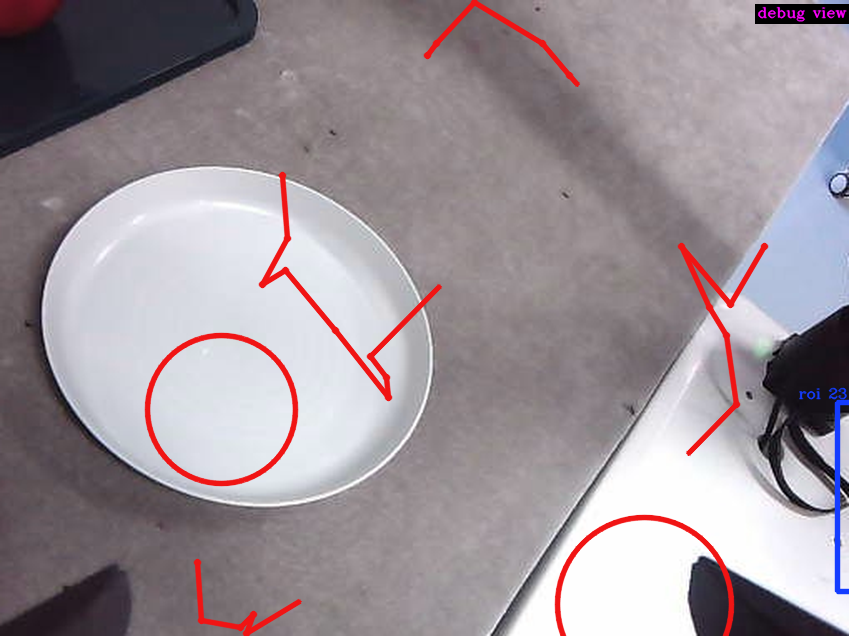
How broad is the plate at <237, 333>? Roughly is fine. roughly 19 centimetres
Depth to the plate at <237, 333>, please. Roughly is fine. roughly 38 centimetres
